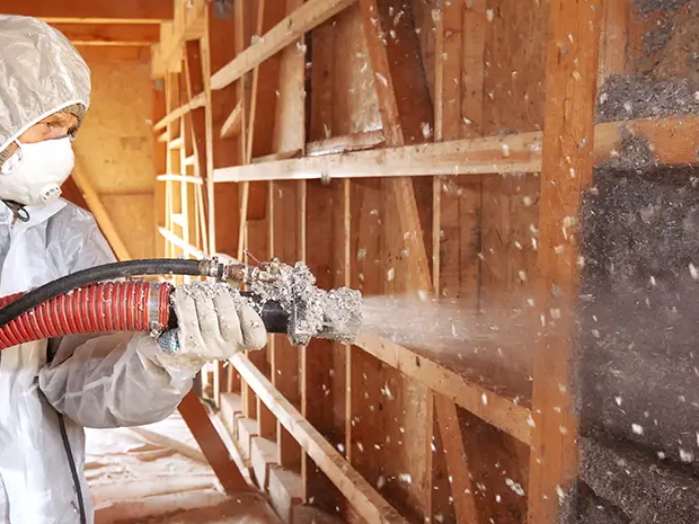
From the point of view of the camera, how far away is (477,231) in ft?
6.21

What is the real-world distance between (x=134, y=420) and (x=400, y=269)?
1.17 m

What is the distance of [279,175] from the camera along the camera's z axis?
2.81 meters

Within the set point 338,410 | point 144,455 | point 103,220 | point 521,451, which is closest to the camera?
point 521,451

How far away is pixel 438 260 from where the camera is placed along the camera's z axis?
6.21 ft

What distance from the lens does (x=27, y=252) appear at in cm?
138

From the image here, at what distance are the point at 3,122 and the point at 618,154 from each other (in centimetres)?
103

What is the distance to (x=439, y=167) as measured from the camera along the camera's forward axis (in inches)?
66.0

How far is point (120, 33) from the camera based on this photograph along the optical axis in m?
5.84

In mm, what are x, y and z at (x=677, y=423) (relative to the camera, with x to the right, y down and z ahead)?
(477, 239, 1142)

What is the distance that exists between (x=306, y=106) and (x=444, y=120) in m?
1.09

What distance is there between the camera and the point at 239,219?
387cm

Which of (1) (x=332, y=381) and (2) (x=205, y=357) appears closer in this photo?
(2) (x=205, y=357)

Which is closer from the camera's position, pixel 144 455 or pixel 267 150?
pixel 267 150

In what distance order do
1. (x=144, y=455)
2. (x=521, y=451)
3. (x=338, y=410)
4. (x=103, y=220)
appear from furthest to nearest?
(x=103, y=220), (x=144, y=455), (x=338, y=410), (x=521, y=451)

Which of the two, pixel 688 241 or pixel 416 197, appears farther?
pixel 416 197

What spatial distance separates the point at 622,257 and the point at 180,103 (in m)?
5.14

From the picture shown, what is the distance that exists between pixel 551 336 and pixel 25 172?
3.31 feet

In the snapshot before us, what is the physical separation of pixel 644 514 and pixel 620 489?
0.05m

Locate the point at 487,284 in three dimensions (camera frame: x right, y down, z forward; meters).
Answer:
(0.34, 0.06, 1.88)

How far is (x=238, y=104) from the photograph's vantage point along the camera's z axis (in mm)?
3651

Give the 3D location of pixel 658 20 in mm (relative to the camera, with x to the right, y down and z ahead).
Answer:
(445, -354, 1131)

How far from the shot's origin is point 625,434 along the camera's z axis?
1215mm
